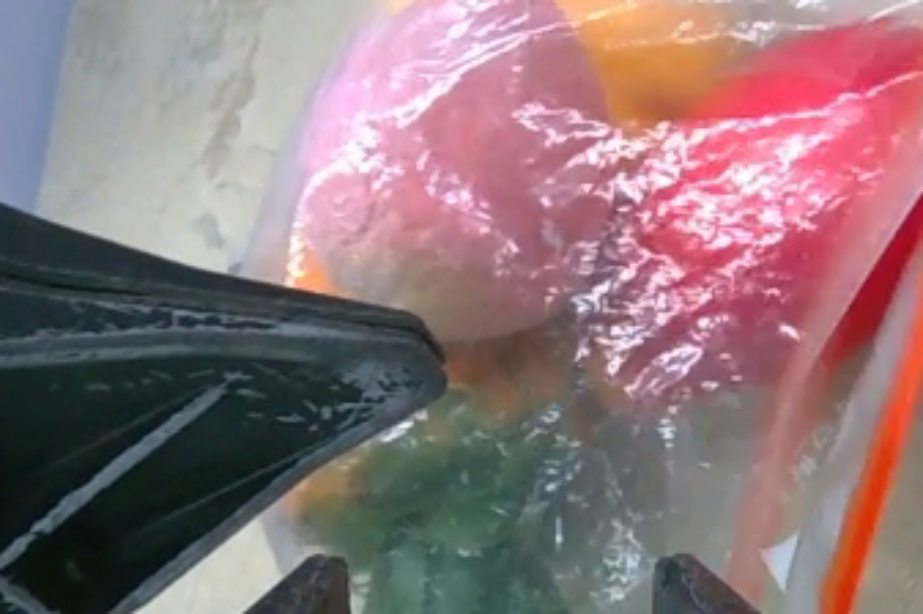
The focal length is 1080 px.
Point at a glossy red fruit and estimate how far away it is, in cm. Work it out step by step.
Pixel: (754, 187)
Endpoints: (651, 405), (835, 28)
Size in pixels = sqrt((835 - 651)^2 + (405 - 28)^2) = 420 px
Real size: about 8.1 cm
Depth = focal length * real size / size in pixels = 1080 * 8.1 / 420 = 20.8 cm
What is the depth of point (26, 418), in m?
0.17
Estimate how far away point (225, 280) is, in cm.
17.5
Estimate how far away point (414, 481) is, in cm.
24.1
